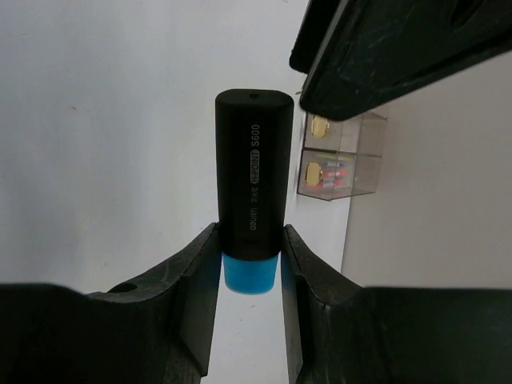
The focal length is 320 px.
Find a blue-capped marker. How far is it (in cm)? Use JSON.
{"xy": [253, 118], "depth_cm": 9.5}
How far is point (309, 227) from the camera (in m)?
0.601
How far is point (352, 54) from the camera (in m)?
0.073
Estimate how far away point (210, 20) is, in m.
0.348
